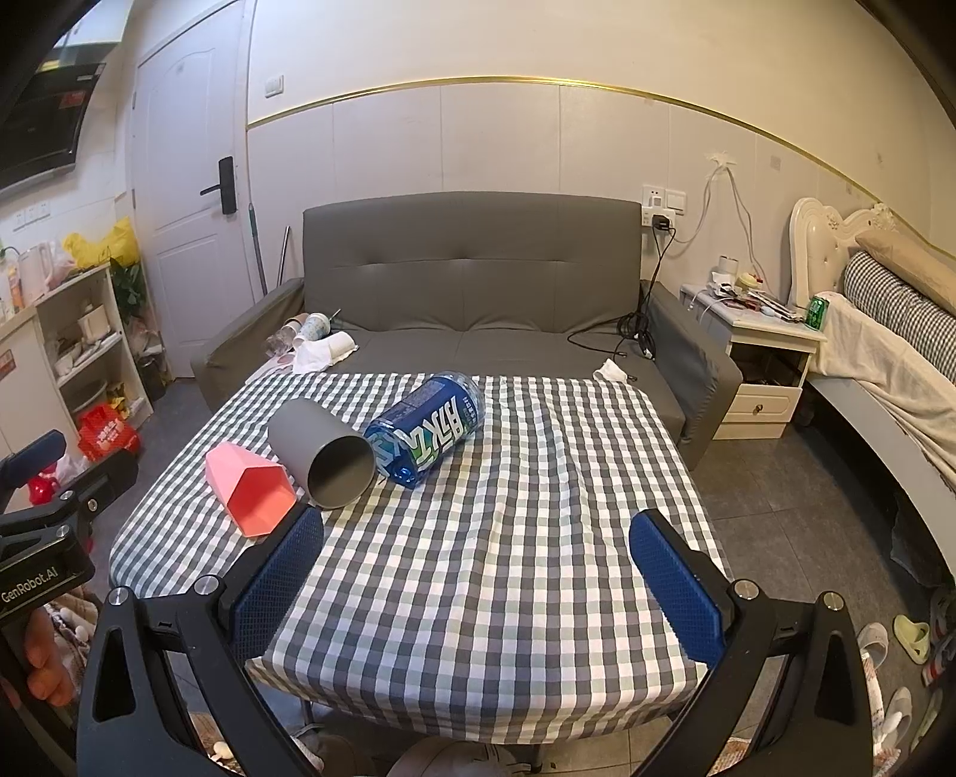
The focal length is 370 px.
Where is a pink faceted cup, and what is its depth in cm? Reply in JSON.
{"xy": [251, 488], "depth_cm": 25.2}
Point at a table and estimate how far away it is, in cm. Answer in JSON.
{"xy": [538, 478], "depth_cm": 33.8}
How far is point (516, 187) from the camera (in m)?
1.091
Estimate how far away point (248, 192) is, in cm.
111.0
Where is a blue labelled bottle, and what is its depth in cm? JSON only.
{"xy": [428, 433], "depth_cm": 31.0}
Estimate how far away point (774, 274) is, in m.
1.103
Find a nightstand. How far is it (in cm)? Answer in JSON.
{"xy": [764, 353], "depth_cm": 113.9}
